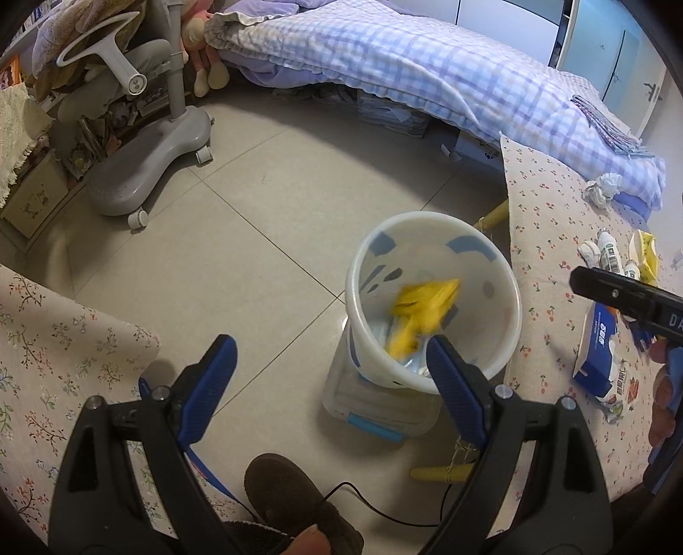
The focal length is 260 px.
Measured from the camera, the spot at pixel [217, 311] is 53 cm away.
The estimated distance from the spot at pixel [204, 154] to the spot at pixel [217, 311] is 56 cm.
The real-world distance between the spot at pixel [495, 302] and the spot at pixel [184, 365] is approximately 56 cm.
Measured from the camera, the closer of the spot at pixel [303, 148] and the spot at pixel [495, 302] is the spot at pixel [495, 302].
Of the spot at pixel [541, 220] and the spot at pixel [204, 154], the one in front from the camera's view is the spot at pixel [541, 220].
